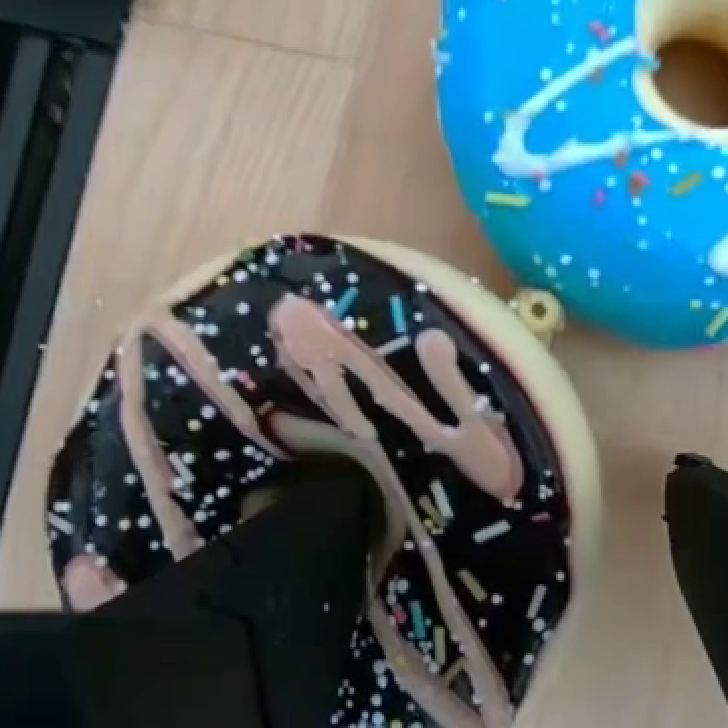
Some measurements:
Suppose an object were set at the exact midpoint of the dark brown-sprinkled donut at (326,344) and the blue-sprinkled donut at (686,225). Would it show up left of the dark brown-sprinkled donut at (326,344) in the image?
no

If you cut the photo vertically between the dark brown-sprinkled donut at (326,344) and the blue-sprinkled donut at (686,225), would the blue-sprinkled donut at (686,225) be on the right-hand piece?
yes

